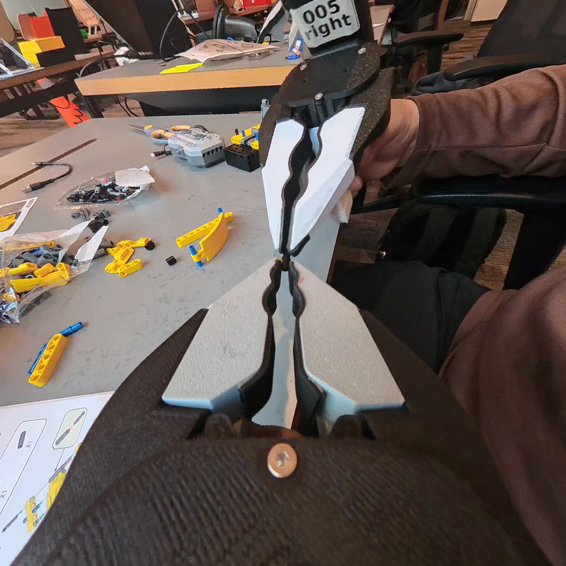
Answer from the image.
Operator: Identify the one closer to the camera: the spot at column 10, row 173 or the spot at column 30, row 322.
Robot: The spot at column 30, row 322.
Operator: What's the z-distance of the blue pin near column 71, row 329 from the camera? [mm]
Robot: 208 mm.
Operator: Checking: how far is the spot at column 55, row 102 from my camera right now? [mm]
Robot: 2656 mm.
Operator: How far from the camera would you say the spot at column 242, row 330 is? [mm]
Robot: 86 mm.
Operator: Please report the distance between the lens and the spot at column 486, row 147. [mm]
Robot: 260 mm.
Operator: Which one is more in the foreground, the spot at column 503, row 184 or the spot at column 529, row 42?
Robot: The spot at column 503, row 184.
